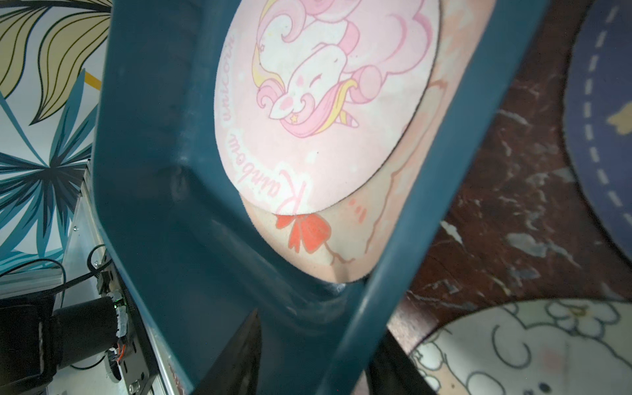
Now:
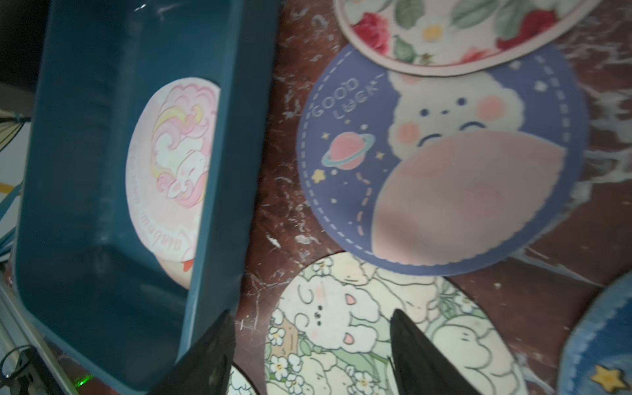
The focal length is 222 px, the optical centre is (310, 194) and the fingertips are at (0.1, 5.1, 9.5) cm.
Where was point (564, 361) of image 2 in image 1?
out of view
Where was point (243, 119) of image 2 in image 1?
out of view
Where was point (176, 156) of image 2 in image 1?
[293, 54]
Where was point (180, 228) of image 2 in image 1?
[282, 166]
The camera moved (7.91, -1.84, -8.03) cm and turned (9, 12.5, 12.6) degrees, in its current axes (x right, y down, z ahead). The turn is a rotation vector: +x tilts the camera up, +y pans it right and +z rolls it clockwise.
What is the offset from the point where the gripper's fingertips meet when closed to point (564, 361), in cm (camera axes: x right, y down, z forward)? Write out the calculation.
Match in image 1: out of view, so can't triangulate
Depth ~ 12.4 cm
Right of the camera ~ 14.2 cm
Down from the camera ~ 8.7 cm
Offset = (right, down, depth) - fingertips = (14.2, 8.7, 12.4) - (0.1, 5.1, 9.5) = (14.1, 3.6, 2.9) cm
Is that point where the fingertips would close? no
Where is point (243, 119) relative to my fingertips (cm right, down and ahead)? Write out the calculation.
Match in image 1: out of view, so can't triangulate
Depth ~ 15.2 cm
Right of the camera ~ -4.6 cm
Down from the camera ~ -4.8 cm
Offset = (right, down, depth) - fingertips = (-4.6, -4.8, 15.2) - (0.1, 5.1, 9.5) = (-4.7, -9.9, 5.7) cm
Is that point where the fingertips would close? no
